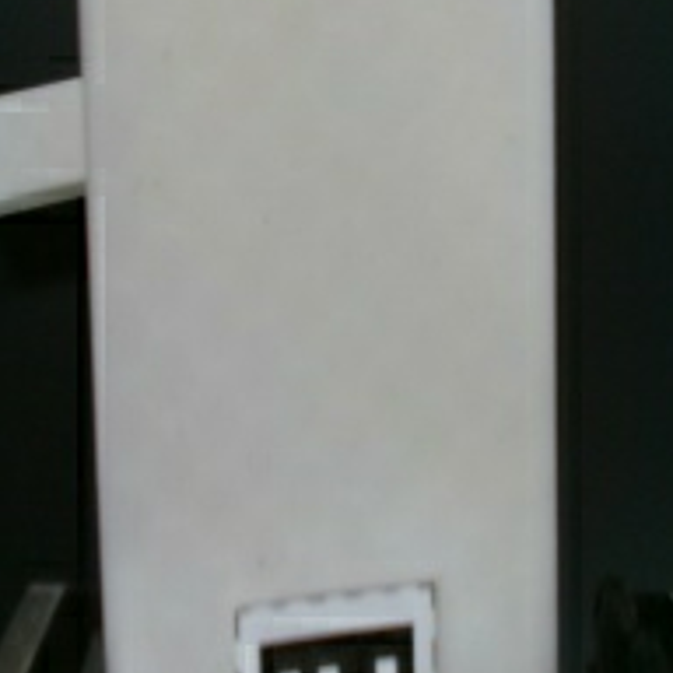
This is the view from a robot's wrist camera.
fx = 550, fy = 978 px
When point (x=331, y=597) and point (x=653, y=29) are compared by distance to the camera, the closer is point (x=331, y=597).
As far as I can tell, point (x=68, y=229) is 22 cm from the camera.
Ranking point (x=40, y=303) and point (x=373, y=502) by depth, the farther comes out as point (x=40, y=303).
In camera coordinates, point (x=89, y=485) has a depth of 23 cm.
The range from the camera to point (x=8, y=19) is 22 cm.
Point (x=40, y=303) lies at a distance from point (x=331, y=597) of about 19 cm.
